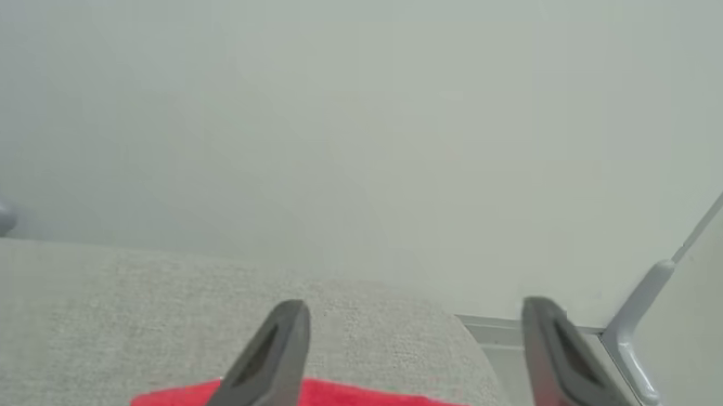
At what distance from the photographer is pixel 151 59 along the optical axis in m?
0.57

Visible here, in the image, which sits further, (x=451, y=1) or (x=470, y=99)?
(x=470, y=99)

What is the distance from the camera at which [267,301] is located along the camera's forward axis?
34.7 cm

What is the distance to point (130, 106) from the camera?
59.5cm

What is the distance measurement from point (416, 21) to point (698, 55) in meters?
0.36

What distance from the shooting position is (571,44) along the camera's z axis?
623 millimetres

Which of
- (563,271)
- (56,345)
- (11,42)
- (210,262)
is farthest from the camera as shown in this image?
(563,271)

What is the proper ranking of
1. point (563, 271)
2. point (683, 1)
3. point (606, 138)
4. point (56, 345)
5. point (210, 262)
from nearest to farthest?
point (56, 345)
point (210, 262)
point (683, 1)
point (606, 138)
point (563, 271)

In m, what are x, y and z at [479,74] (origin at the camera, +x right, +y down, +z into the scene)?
(0.137, -0.147, 0.629)

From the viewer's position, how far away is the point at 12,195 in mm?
630

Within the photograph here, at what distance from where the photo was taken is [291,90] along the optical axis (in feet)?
2.00

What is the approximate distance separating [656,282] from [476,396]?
2.140 feet

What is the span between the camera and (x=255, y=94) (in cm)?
60.6

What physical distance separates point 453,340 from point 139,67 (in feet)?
1.40

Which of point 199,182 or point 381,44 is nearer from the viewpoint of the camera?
point 381,44

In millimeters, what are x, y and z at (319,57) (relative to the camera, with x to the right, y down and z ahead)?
(-44, -153, 594)

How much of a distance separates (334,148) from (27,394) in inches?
18.07

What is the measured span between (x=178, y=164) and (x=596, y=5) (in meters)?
0.50

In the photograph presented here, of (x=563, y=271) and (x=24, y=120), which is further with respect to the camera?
(x=563, y=271)

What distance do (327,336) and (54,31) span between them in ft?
1.40

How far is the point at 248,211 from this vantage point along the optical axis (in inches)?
27.00

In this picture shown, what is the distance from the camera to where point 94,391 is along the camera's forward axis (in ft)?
0.81

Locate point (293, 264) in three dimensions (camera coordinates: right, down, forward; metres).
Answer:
(-0.094, 0.086, 0.735)
